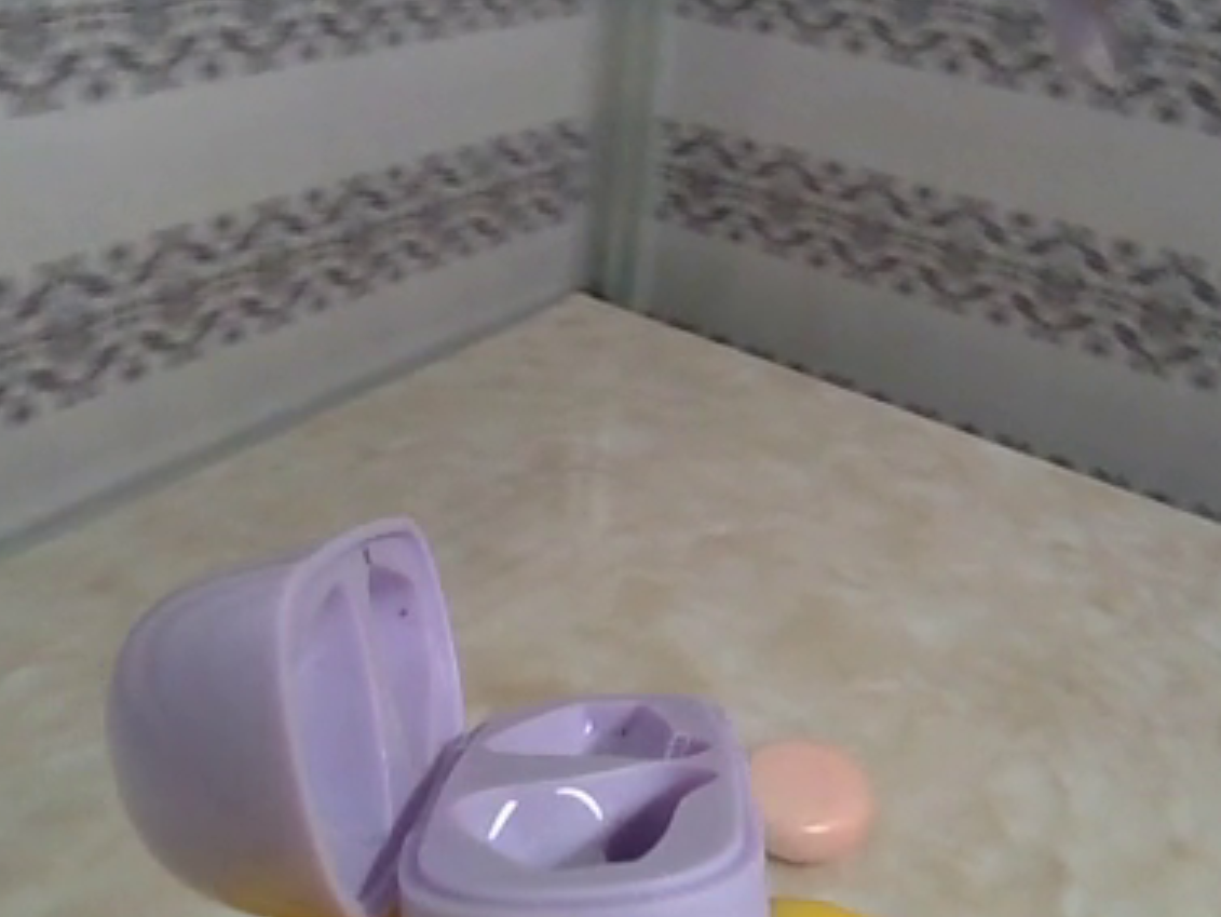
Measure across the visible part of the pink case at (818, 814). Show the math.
Physical size ≈ 4.3 cm
Opposite edges: (799, 739), (830, 859)
Size in the image = √((830 − 799)² + (859 − 739)²) = 124 px
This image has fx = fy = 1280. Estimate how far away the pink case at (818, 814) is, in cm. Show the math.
Distance = focal length × physical size ÷ size in the image = 1280 × 4.3 ÷ 124 = 44.4 cm
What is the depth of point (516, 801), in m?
0.074
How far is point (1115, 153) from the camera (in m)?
0.674
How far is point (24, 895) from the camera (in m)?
0.391
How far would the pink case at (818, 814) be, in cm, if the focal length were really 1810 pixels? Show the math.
Distance = focal length × physical size ÷ size in the image = 1810 × 4.3 ÷ 124 = 62.8 cm
